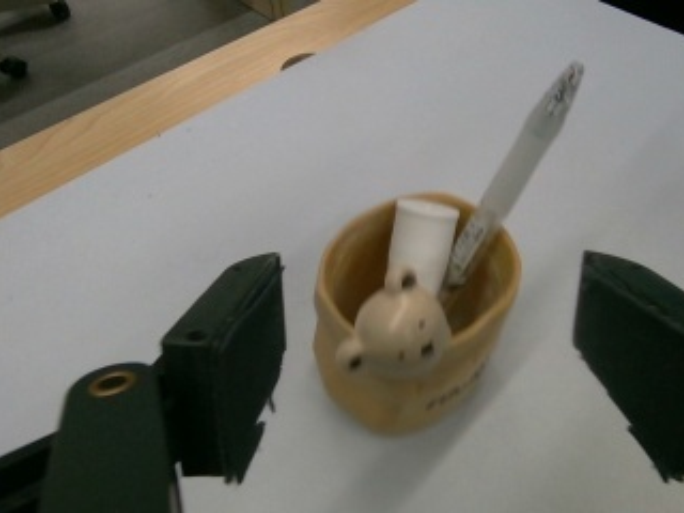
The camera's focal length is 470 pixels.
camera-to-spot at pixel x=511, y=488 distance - 194 mm.
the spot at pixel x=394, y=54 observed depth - 386 mm.
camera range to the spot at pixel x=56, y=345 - 250 mm.
